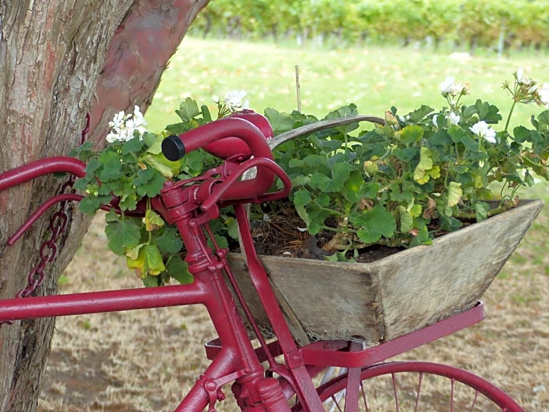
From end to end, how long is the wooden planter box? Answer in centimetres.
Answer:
I make the wooden planter box about 48 centimetres.
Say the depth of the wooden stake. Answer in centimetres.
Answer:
About 203 centimetres.
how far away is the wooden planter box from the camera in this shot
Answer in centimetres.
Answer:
The depth is 164 centimetres.
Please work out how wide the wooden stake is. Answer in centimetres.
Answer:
Close to 1 centimetre.
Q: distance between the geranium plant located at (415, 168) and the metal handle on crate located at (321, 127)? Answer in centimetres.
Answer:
Somewhere around 17 centimetres.
